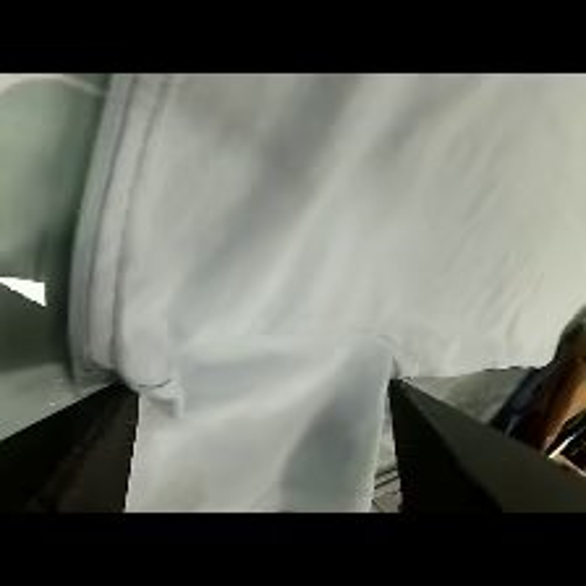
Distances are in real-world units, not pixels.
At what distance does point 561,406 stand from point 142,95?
757 mm

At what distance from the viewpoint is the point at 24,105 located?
0.366ft

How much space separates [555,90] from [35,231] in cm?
24.1

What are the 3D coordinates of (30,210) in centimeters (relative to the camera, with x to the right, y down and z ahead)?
(-4.8, -1.8, 12.5)

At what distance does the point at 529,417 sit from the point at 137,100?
30.68 inches

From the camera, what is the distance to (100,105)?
0.12 meters

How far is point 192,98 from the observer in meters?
0.14

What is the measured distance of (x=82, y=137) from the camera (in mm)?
123

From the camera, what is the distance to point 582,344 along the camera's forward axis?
754mm

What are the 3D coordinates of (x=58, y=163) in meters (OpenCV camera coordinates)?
(-0.042, -0.027, 0.123)

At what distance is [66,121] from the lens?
0.390 ft

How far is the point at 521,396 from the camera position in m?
0.75

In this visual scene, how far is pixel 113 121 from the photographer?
0.12 m

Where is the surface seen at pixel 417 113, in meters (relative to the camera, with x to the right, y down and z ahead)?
(0.048, -0.064, 0.211)

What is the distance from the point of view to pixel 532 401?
2.567ft
